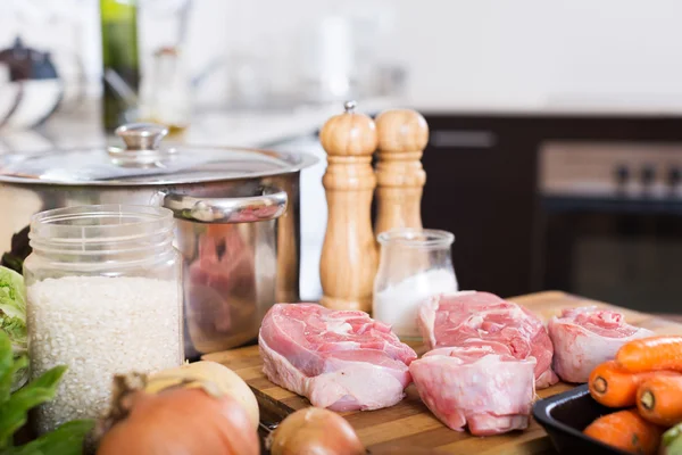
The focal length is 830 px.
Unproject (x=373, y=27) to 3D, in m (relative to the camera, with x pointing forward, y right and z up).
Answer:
(4.05, 0.16, 0.98)

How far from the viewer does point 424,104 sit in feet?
12.4

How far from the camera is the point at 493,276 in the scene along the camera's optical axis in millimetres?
3352

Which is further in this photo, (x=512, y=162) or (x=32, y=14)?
(x=512, y=162)

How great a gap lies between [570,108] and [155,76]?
5.51 ft

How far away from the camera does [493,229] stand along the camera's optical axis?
11.0ft

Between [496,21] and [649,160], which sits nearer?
[649,160]

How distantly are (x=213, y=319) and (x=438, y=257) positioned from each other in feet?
1.04

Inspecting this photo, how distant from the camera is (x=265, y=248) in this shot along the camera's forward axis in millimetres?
957

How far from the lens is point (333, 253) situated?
115cm

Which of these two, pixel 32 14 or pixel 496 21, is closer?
pixel 32 14

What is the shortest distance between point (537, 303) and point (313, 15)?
10.2 ft

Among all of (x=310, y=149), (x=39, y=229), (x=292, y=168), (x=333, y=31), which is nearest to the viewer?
(x=39, y=229)

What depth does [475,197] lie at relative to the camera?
336cm

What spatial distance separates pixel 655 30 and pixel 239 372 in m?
3.35

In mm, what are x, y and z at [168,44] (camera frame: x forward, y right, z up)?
(3209, -669, 708)

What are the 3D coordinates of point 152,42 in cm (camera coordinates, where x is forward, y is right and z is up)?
(315, -72, 70)

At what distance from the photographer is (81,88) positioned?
8.59 ft

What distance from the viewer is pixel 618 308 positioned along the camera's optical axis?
125 cm

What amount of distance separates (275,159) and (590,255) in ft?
7.87

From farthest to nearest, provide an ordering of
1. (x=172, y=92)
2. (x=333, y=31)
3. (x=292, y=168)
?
(x=333, y=31)
(x=172, y=92)
(x=292, y=168)

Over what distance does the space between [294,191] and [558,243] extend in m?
2.40

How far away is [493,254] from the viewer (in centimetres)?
334
